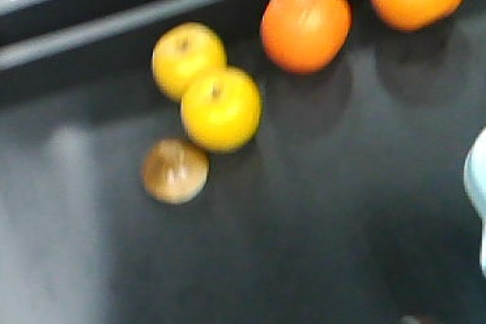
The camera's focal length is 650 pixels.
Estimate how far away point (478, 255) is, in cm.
53.8
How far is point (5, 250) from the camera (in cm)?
65.6
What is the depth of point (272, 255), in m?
0.584
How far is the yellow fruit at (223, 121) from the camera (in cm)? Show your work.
True size ≈ 8.1 cm
Opposite edges: (213, 70), (230, 151)
Size in pixels = √((230 − 213)² + (151 − 70)²) = 83 px
Depth = focal length × true size ÷ size in pixels = 650 × 8.1 ÷ 83 = 63.4 cm
